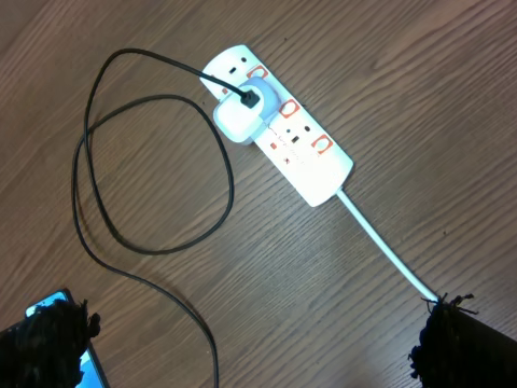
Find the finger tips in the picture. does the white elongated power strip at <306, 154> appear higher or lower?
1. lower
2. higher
2.
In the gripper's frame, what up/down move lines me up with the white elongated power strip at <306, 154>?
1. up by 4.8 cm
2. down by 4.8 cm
2.
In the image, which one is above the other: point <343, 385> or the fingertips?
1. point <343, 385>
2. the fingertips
2.
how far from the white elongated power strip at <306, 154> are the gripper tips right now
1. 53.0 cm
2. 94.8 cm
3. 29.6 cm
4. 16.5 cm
3.
